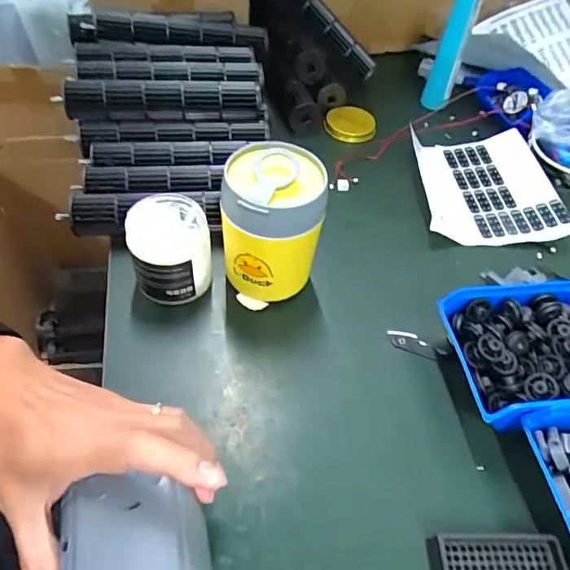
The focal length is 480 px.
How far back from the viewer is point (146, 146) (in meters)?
0.571

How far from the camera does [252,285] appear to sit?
45.9 centimetres

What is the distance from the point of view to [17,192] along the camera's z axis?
105.6 centimetres

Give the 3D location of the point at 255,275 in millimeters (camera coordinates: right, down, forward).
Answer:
(-28, -9, 444)

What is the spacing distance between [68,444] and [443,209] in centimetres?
46.7

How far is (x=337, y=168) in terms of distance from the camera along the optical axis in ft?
2.094

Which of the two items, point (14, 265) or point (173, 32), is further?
point (14, 265)

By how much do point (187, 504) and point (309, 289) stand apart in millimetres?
249

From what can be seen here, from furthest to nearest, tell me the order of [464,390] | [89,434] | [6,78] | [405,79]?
[6,78]
[405,79]
[464,390]
[89,434]

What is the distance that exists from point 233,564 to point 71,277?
102.9 centimetres

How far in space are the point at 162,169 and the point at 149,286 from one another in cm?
15.9

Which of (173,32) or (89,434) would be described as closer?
(89,434)

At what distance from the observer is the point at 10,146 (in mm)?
972

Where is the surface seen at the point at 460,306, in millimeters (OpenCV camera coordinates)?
(161, 20, 437)

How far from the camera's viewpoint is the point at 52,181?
103.7cm

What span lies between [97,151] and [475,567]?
0.547 m

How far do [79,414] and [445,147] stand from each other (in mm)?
589

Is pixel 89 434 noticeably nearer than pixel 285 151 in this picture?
Yes

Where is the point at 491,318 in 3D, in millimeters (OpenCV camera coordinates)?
(187, 31, 431)

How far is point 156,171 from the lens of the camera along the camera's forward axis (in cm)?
54.1

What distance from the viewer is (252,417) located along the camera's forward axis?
0.405 meters

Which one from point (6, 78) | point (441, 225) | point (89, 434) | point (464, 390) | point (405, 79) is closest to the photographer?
point (89, 434)

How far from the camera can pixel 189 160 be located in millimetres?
565
